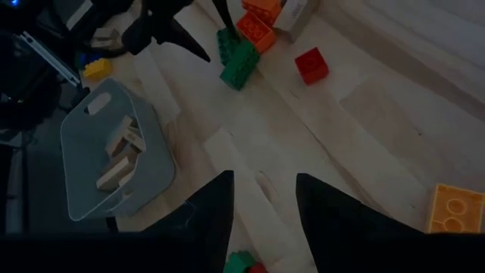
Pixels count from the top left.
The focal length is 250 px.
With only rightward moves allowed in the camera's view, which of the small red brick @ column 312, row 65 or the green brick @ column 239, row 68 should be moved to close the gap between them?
The green brick
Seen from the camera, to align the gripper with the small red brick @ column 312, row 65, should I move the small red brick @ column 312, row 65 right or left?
Left
